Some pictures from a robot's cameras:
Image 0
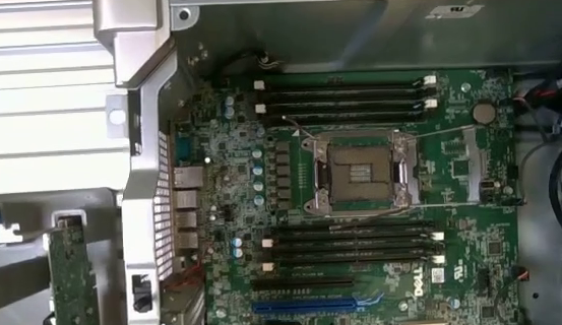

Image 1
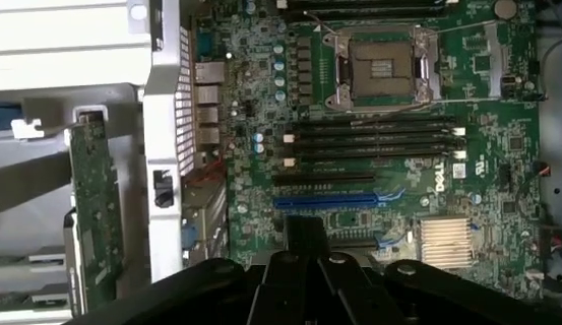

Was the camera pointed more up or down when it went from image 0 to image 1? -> down
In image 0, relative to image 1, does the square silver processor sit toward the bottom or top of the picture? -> bottom
